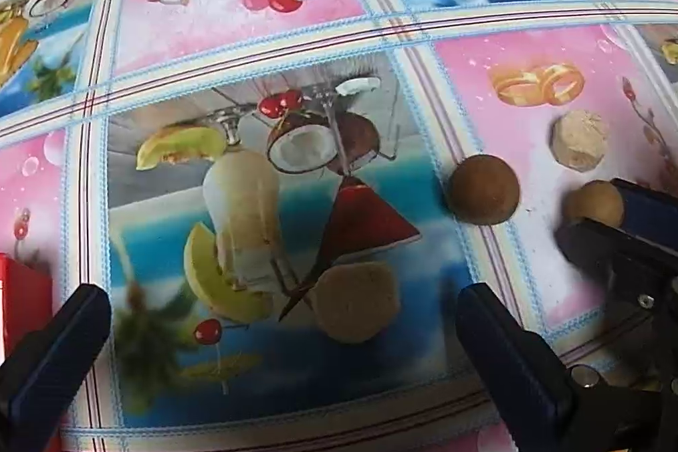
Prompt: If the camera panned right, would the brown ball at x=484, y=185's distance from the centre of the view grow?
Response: No

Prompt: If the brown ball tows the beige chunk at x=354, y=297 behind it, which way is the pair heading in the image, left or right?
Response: Right

